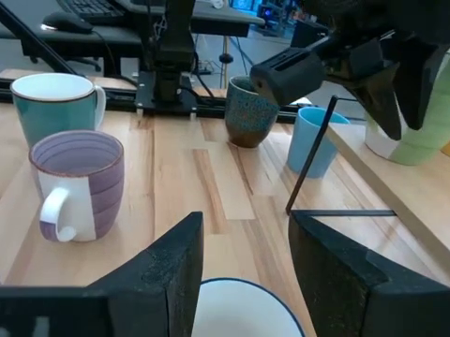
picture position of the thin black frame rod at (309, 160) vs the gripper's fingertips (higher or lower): higher
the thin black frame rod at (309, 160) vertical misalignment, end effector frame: down 6.6 centimeters
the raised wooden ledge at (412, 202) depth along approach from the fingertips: 12.7 centimeters
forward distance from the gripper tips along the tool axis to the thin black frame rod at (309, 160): 26.5 centimeters
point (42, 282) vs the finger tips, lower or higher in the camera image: lower
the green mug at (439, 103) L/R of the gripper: right
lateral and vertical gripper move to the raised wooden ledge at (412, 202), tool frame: right 14.5 centimeters; down 5.6 centimeters
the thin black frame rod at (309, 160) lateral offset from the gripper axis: right 10.0 centimeters
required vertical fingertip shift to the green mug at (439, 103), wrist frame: up 2.0 centimeters
